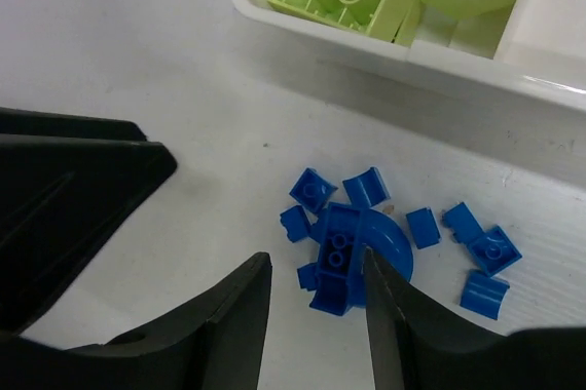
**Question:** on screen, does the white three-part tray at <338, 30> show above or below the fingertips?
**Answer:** Above

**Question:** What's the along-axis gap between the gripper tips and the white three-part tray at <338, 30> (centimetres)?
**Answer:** 4.5

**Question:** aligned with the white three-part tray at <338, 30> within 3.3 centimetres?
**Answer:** No

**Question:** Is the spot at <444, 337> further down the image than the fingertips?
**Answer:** Yes

